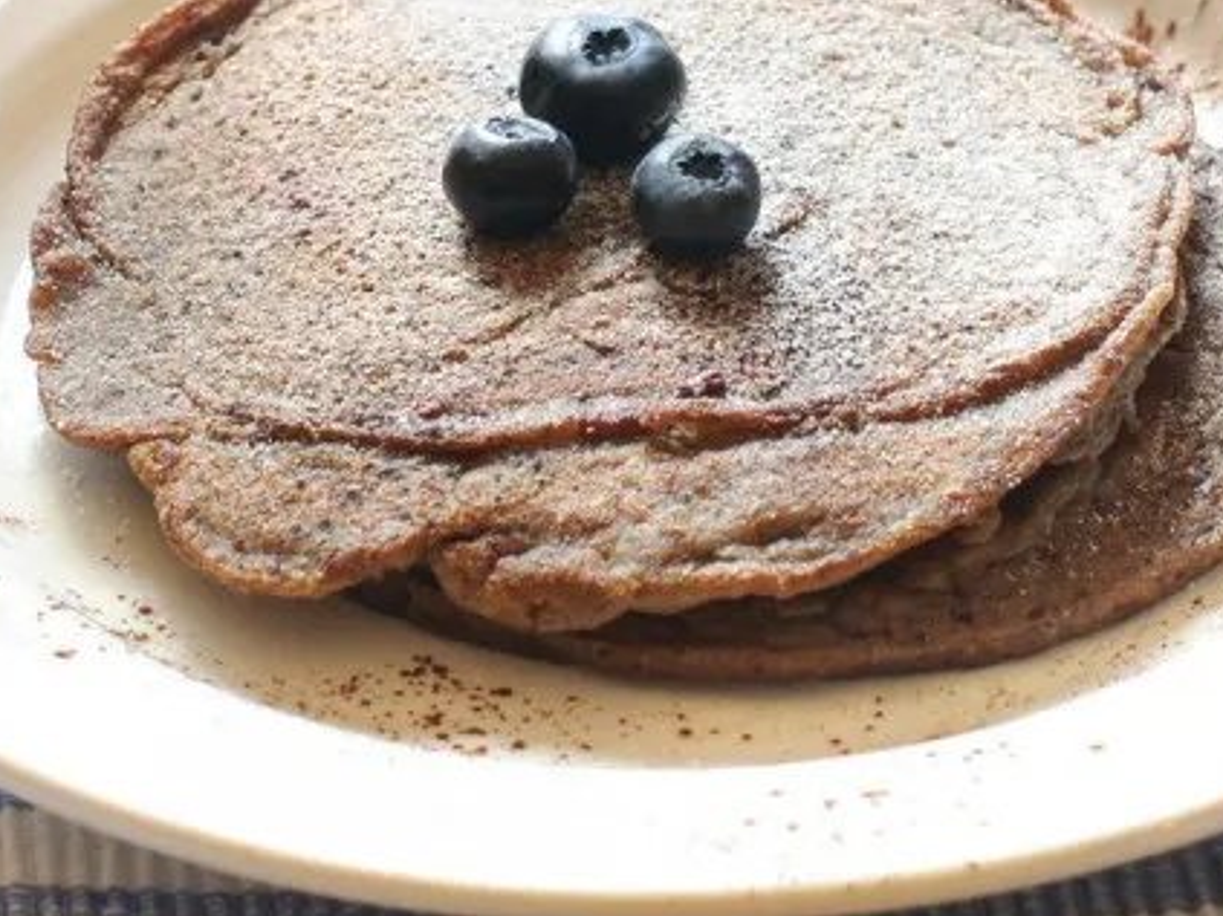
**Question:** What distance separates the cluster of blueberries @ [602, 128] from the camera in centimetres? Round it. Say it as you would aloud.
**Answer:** Thirty-nine centimetres

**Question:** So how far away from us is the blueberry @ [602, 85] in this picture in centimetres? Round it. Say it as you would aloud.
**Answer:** Thirty-nine centimetres

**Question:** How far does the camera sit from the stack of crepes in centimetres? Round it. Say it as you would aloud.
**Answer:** Thirty-seven centimetres

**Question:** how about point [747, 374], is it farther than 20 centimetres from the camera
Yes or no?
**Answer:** Yes

